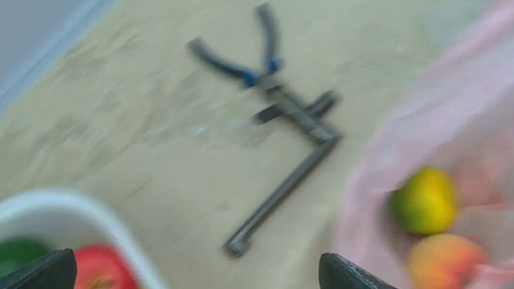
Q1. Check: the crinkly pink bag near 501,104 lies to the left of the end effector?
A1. No

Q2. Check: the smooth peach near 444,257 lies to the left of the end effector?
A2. No

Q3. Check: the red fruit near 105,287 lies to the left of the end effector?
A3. Yes

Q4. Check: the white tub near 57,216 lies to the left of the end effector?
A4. Yes

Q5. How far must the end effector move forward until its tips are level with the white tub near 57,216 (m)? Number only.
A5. 0.156

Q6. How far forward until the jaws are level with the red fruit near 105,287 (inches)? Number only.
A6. 3.8

